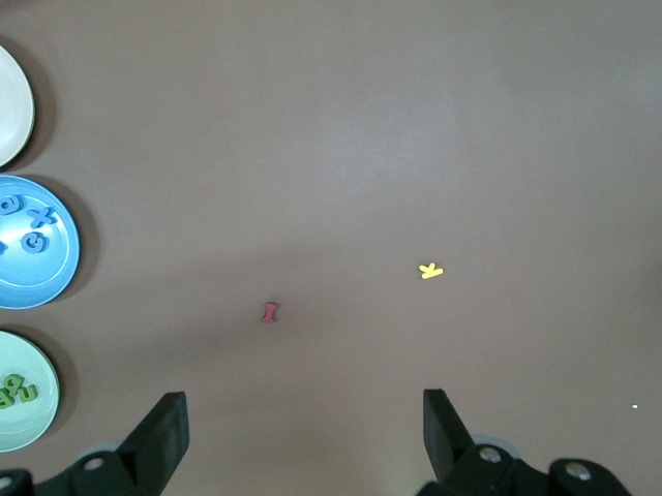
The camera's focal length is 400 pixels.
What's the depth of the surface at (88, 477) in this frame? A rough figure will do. The camera is 10 cm from the surface at (88, 477).
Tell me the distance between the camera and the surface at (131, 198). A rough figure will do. 60 cm.
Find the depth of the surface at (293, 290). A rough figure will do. Looks like 62 cm.
